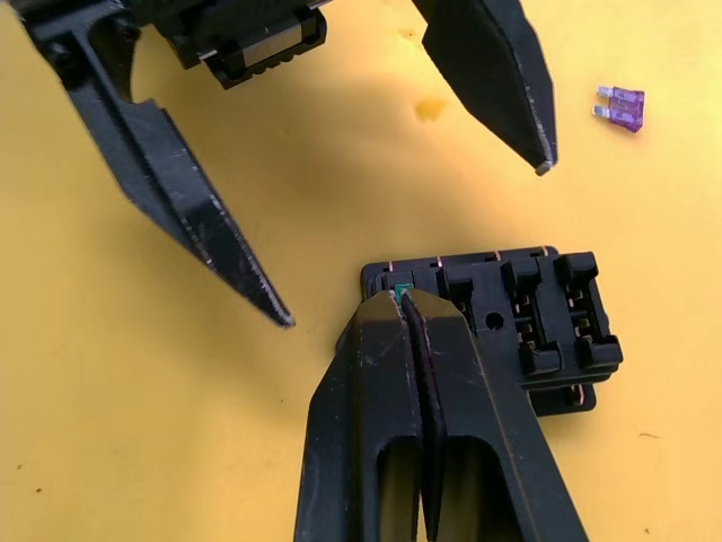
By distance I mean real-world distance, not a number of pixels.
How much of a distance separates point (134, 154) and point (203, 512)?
8.7 cm

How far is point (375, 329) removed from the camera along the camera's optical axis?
2.90 inches

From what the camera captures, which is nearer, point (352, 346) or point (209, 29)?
point (352, 346)

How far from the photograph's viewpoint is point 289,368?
12.2 centimetres

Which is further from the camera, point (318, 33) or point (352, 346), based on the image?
point (318, 33)

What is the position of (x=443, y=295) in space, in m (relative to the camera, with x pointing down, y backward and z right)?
(0.008, -0.127, 0.023)

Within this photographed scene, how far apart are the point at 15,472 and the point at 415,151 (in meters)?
0.143

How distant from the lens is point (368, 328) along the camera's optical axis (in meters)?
0.074

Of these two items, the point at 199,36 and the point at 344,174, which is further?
the point at 344,174

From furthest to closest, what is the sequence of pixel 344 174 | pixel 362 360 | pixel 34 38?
pixel 344 174
pixel 34 38
pixel 362 360

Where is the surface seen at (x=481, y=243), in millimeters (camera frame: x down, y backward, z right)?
(-7, -143, 39)

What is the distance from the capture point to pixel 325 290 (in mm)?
131

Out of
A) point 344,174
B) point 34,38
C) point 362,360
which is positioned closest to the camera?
point 362,360

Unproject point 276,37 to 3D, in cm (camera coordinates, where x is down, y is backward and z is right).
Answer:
(-6.2, -11.8, -2.3)

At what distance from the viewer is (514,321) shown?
12.3 centimetres

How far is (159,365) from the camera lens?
4.60 inches

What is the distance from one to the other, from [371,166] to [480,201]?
0.125 feet

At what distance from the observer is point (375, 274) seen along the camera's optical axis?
13.2 centimetres

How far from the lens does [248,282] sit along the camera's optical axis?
0.290ft

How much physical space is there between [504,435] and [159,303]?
0.098 metres

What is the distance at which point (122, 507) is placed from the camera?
0.106 meters

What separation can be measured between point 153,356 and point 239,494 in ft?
0.139

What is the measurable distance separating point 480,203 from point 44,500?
0.478 feet
